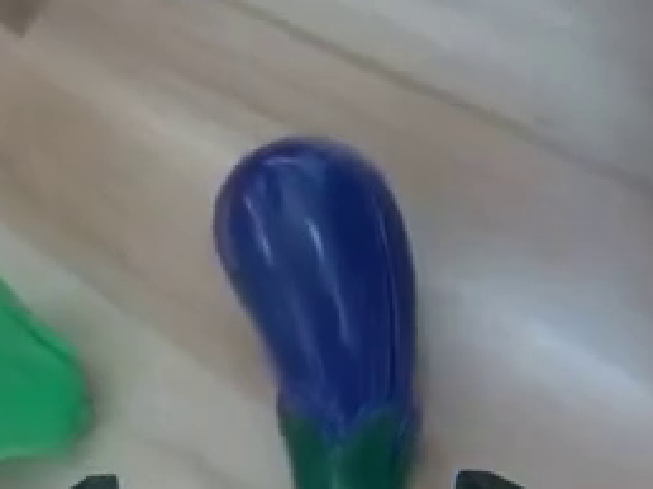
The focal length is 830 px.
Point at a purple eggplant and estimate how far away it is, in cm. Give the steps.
Pixel: (322, 317)
Opposite edges: (270, 352), (417, 303)
Span in pixels = √((417 - 270)² + (352 - 303)²) = 155 px
True span ≈ 2.7 cm
Depth = focal length · true span / span in pixels = 830 · 2.7 / 155 = 14.5 cm
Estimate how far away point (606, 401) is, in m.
0.151
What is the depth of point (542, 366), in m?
0.157
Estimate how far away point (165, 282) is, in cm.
18.8
